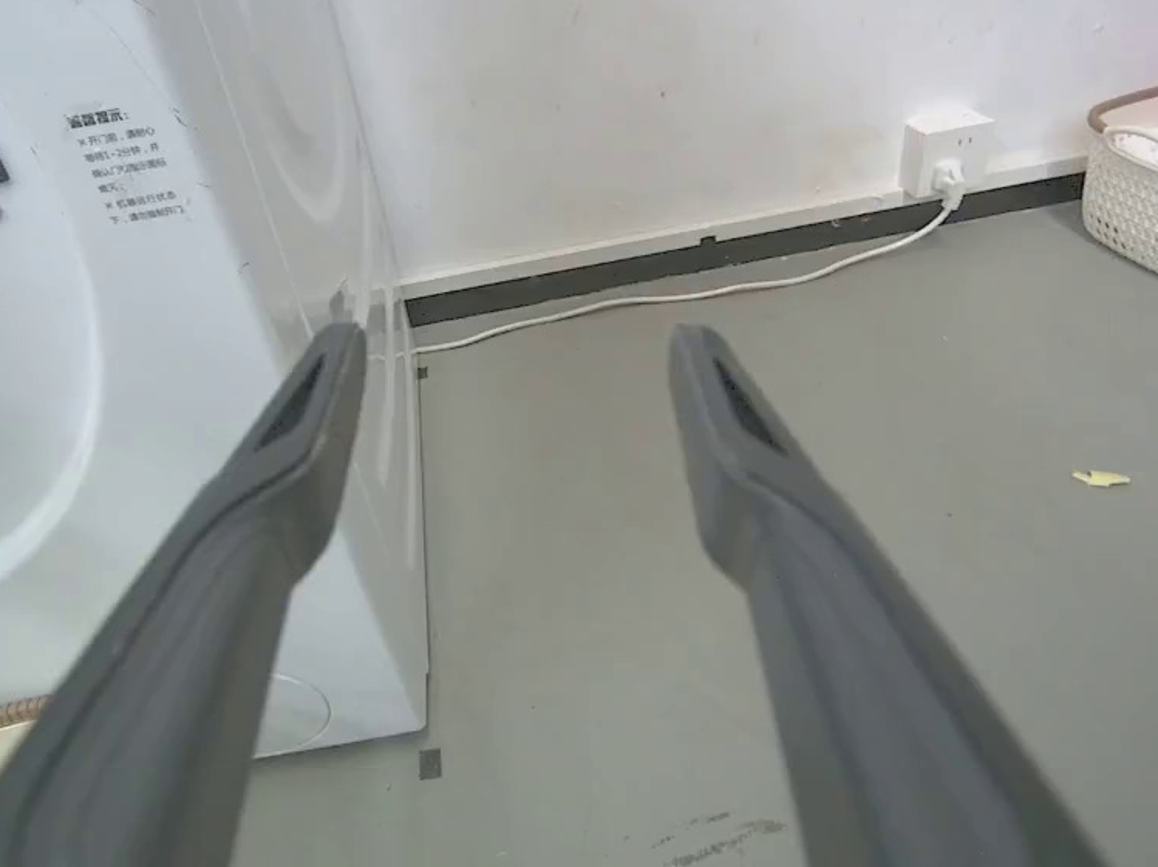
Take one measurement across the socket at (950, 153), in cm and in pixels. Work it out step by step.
Actual size ≈ 10.5 cm
Opposite edges: (902, 153), (988, 153)
Size in pixels = 988 - 902 = 86 px
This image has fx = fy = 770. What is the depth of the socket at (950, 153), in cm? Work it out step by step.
Depth = focal length × actual size / size in pixels = 770 × 10.5 / 86 = 94.0 cm
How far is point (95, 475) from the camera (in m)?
0.399
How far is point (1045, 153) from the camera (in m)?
1.004
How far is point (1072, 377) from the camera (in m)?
0.801
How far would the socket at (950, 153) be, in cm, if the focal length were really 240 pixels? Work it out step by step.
Depth = focal length × actual size / size in pixels = 240 × 10.5 / 86 = 29.3 cm
